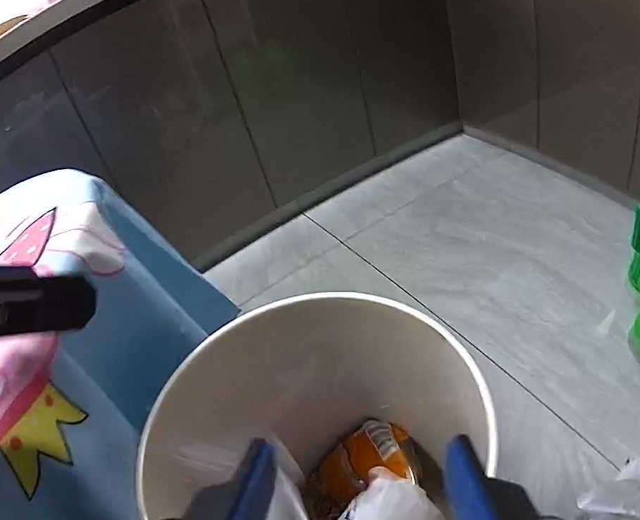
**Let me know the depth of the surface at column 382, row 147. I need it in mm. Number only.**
1279

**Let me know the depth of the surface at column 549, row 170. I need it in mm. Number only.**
1133

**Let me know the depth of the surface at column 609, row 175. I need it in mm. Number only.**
949

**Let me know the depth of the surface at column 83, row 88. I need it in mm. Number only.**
778

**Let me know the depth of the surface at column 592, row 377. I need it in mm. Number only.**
642

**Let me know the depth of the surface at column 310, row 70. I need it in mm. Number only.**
1042

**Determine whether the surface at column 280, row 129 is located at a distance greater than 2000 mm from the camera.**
No.

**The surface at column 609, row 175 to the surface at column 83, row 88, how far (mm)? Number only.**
1262

